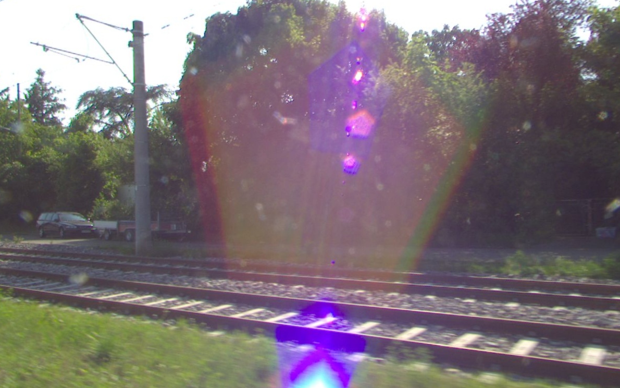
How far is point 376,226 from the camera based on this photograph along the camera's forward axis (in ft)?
64.1

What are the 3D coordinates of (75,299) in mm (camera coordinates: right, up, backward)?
(-3654, -1587, -8167)

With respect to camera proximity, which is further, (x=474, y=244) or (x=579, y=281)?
(x=474, y=244)

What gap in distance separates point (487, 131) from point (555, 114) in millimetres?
2594

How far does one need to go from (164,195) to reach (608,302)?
80.8ft

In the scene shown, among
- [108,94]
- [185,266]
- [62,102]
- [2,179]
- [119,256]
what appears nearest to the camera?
[185,266]

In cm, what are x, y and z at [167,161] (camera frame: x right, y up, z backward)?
(-641, 140, -2350)

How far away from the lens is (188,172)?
2387cm

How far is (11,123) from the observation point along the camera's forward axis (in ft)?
145

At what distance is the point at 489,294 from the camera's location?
7.67 meters

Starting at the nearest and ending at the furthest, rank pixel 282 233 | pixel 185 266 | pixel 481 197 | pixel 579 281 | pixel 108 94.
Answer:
pixel 579 281 → pixel 185 266 → pixel 481 197 → pixel 282 233 → pixel 108 94

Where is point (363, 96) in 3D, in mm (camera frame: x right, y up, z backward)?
(2064, 3533, -19339)

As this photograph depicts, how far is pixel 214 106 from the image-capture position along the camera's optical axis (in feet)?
71.5

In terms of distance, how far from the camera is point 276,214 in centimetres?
2549

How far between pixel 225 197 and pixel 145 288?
13.9m

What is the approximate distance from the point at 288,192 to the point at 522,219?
9.02 m

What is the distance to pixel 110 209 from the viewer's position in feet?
98.1

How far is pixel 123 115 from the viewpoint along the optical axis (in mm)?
59912

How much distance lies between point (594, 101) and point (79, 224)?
25233 mm

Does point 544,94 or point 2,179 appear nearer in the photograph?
point 544,94

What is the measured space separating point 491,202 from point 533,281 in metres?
9.03

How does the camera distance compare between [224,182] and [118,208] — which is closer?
[224,182]

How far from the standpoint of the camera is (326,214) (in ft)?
66.2
